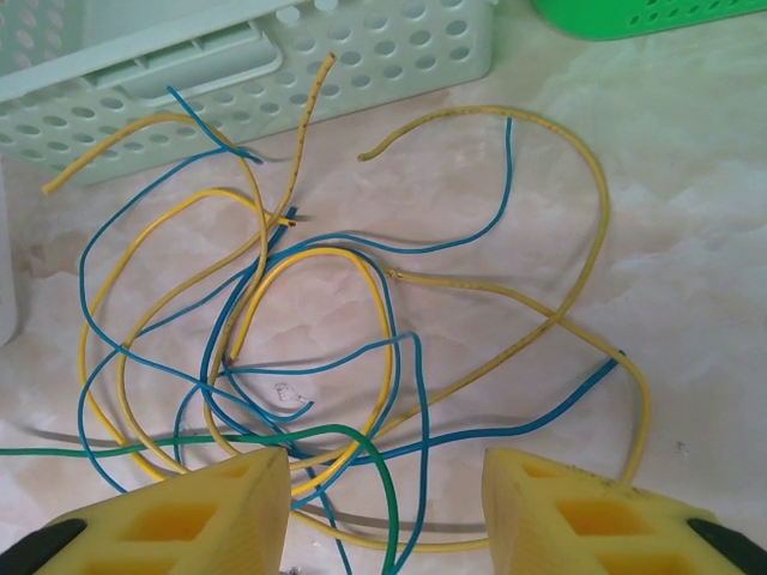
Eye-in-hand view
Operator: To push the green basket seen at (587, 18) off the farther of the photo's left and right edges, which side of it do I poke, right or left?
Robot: right
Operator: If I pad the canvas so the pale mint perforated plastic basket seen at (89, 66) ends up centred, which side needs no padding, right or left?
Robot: right
